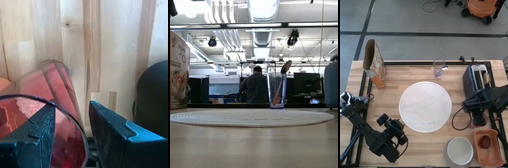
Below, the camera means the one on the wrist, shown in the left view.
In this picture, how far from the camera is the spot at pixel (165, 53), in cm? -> 24.5 cm.
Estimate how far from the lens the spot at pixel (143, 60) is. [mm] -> The depth is 247 mm.
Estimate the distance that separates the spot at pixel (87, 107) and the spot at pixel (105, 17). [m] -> approx 0.146 m
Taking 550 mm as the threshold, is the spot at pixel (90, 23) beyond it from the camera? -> no
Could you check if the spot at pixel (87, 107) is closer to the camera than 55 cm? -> yes
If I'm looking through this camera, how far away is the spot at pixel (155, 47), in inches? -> It's roughly 9.5 in from the lens.
